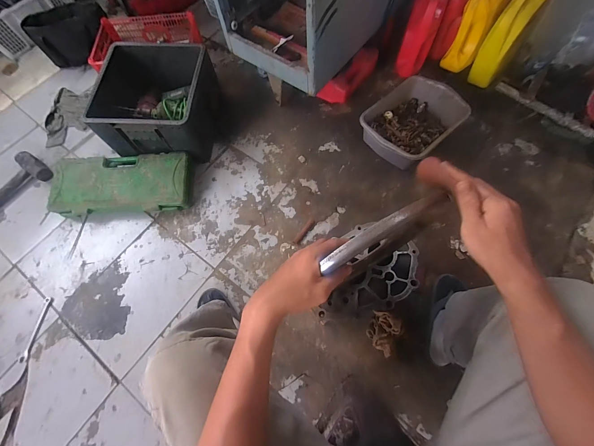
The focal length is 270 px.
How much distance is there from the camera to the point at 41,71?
1278 millimetres

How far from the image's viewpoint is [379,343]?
720 millimetres

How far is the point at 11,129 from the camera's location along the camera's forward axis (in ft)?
3.781

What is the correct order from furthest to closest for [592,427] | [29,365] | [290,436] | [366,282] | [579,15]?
[29,365], [579,15], [366,282], [290,436], [592,427]

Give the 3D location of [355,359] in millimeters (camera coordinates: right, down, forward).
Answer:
(169, 389, 762)

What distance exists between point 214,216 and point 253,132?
1.278 ft

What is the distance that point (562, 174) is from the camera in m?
0.929

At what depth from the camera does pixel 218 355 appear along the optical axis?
0.351m

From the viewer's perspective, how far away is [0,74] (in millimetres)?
1281

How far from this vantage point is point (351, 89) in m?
1.066

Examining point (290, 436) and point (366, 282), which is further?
point (366, 282)

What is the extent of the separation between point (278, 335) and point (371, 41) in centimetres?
109.8

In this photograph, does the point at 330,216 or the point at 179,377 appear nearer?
the point at 179,377

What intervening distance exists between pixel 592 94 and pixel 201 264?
1.327m

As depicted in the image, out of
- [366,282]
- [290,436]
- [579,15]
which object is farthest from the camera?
[579,15]

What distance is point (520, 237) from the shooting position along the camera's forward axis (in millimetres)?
298

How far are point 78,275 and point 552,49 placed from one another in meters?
1.706

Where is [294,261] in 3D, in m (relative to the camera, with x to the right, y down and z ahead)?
(-0.003, 0.049, 0.338)

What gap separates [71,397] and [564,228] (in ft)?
5.338

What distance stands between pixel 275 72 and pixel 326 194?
1.512 ft

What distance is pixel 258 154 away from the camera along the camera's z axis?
3.425ft

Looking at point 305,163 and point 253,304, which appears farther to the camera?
point 305,163

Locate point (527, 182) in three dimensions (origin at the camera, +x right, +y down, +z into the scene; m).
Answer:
(0.857, -0.149, 0.986)
